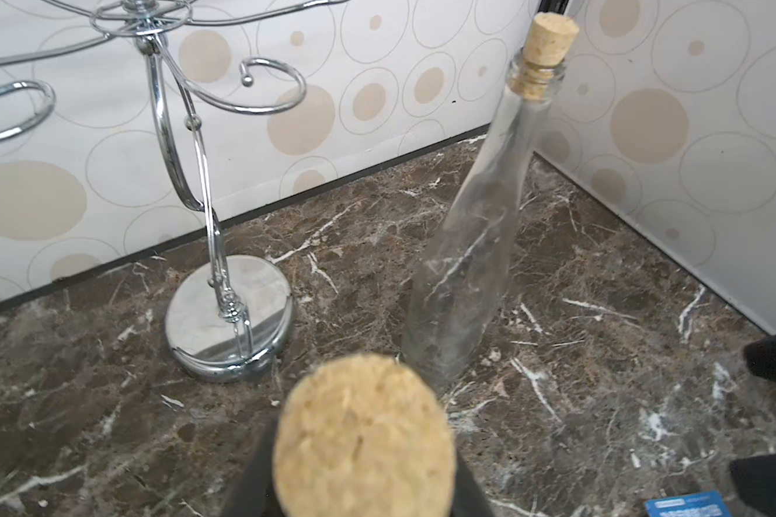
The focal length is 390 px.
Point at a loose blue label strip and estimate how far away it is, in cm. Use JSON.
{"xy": [687, 510], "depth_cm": 34.7}
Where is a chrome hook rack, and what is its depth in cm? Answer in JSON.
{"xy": [228, 317], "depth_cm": 43.5}
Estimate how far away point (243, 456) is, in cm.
36.7
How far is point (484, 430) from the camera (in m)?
0.39
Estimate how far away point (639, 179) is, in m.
0.61
